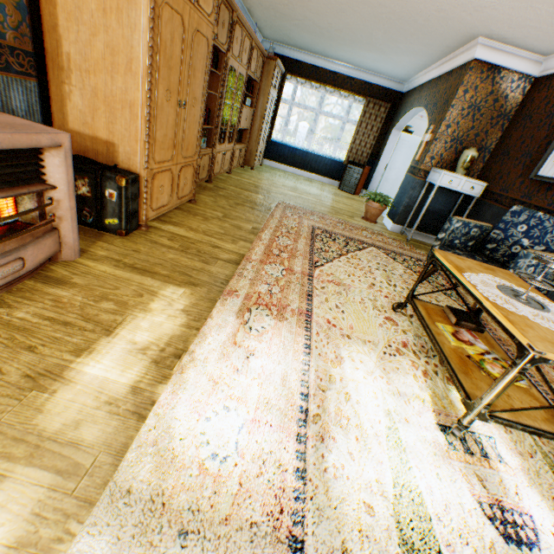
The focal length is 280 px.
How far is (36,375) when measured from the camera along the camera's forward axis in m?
1.31

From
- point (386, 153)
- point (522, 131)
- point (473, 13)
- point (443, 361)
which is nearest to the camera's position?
point (443, 361)

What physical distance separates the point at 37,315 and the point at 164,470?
120 cm

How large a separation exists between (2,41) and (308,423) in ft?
9.60

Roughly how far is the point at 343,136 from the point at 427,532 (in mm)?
81992

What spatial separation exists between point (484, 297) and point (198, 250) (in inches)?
93.5

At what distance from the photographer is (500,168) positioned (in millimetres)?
4621

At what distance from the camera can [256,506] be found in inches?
42.1

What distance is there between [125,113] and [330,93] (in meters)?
7.84

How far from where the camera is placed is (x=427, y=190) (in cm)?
542

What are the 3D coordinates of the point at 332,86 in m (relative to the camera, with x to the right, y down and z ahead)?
(1.65, -5.65, 8.20)

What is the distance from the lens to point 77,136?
2.53 meters

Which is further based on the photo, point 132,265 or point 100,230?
point 100,230

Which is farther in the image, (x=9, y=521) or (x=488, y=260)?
(x=488, y=260)

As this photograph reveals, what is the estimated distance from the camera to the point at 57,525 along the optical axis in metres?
0.91

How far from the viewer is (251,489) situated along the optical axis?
1.12 m

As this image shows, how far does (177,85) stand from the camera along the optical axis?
2723 millimetres

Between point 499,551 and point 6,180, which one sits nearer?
point 499,551

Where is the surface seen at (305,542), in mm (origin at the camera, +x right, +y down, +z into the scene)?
(105, 963, 1006)

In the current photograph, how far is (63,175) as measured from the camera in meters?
1.83

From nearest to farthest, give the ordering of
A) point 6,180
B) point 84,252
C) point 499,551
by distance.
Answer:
point 499,551 → point 6,180 → point 84,252

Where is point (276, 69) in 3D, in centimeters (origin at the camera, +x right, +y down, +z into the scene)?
(-1, -519, 693)

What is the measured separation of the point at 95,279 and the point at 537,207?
517cm
